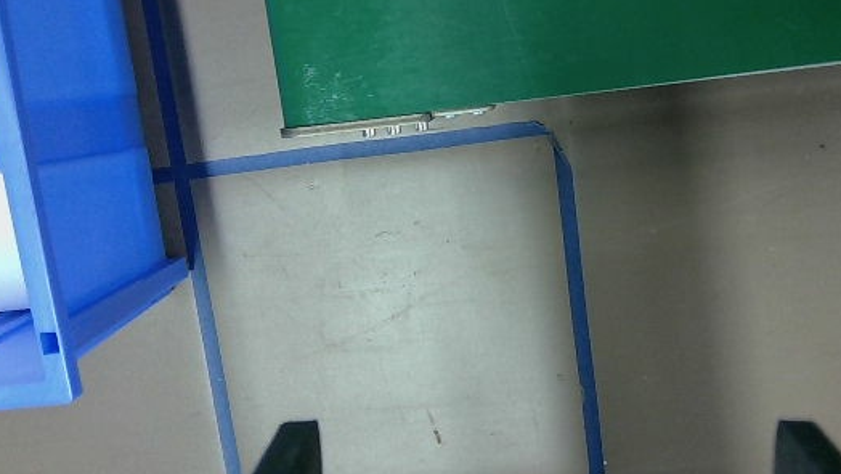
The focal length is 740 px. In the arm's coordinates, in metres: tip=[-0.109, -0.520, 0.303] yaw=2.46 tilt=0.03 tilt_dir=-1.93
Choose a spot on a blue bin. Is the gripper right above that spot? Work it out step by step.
Blue bin: pixel (84, 265)
Going straight down, the gripper lands at: (525, 217)
Error right in the image ≈ -0.227 m
Error up in the image ≈ -0.005 m
Image right, in the arm's axes = (cos(yaw), sin(yaw)) = (cos(2.46), sin(2.46)) = (-0.777, 0.630)
Image up, in the arm's axes = (-sin(yaw), cos(yaw)) = (-0.630, -0.777)
Move = error right × image right + error up × image up = -0.227 × (-0.777, 0.630) + (-0.005) × (-0.630, -0.777) = (0.180, -0.139) m
New position = tip + move = (-0.109, -0.520) + (0.180, -0.139) = (0.071, -0.659) m
Length of the move = √(0.180² + (-0.139)²) = 0.227 m
Lined up (within 0.02 m)? 0.227 ≥ 0.02, so no
